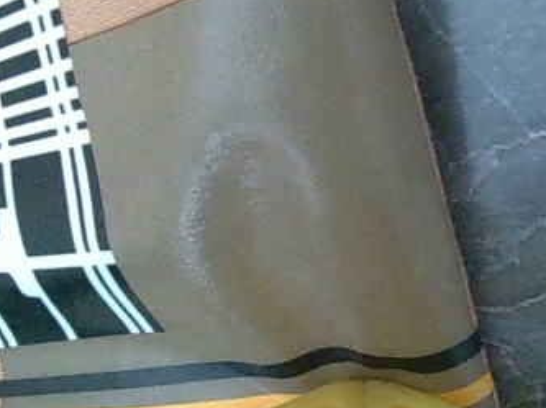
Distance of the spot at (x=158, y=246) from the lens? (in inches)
Somewhere near 3.7 inches.
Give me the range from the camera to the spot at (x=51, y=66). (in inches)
Close to 3.9 inches.
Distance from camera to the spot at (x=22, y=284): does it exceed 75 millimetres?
Yes.
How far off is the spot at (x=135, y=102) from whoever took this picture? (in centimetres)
Depth: 9.3 centimetres.
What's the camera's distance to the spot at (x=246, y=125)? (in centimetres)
Around 8.3 centimetres.
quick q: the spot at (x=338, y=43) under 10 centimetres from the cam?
Yes.
